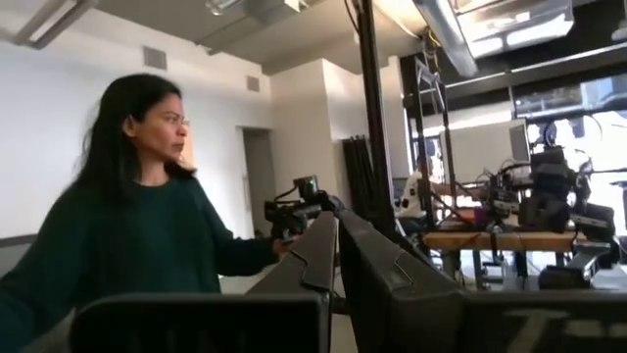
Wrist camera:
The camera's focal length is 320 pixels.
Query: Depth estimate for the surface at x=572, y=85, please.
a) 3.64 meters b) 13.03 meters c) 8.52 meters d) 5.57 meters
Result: a)
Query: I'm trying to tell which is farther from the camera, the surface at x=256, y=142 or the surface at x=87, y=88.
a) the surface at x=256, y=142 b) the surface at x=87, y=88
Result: a)
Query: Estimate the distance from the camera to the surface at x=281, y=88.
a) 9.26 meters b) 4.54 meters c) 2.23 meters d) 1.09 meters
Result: b)
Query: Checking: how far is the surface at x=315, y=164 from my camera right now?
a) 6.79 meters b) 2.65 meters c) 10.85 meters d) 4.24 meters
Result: d)
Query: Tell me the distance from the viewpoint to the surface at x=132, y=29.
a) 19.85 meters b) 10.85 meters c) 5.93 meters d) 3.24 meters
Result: d)
